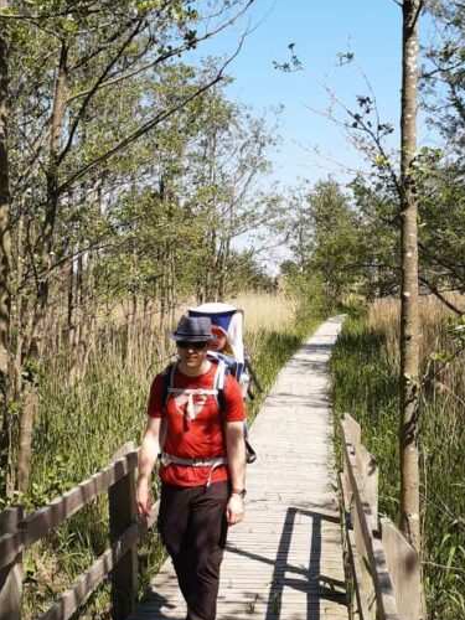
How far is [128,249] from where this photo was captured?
38.1 ft

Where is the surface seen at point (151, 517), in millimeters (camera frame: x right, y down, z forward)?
(-595, 1538, 6033)

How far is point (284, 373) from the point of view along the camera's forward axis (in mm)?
16400

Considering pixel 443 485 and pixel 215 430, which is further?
pixel 443 485

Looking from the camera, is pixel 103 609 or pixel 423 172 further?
pixel 103 609

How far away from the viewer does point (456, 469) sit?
6001 mm

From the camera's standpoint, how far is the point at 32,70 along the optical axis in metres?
6.82

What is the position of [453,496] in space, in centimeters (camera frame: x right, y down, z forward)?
(150, 127, 555)

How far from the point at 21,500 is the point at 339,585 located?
89.8 inches

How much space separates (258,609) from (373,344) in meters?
13.5

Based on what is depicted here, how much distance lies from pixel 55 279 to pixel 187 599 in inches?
143

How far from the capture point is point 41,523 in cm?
347

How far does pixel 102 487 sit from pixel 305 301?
30.5 metres

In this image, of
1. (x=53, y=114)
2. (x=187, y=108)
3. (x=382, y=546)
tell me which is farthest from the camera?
(x=187, y=108)

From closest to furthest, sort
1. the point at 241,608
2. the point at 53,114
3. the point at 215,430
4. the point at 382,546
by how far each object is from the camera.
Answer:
the point at 382,546 < the point at 215,430 < the point at 241,608 < the point at 53,114

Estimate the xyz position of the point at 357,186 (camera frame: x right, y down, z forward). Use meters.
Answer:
(0.76, -0.74, 4.99)

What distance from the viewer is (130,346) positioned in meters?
10.6

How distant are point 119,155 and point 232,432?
5.46 metres

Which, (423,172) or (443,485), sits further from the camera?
(443,485)

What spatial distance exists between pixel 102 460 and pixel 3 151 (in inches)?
108

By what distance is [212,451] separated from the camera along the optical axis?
13.7 ft

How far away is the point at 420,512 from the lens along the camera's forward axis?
5.69 m

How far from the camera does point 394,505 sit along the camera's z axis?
6.36 meters
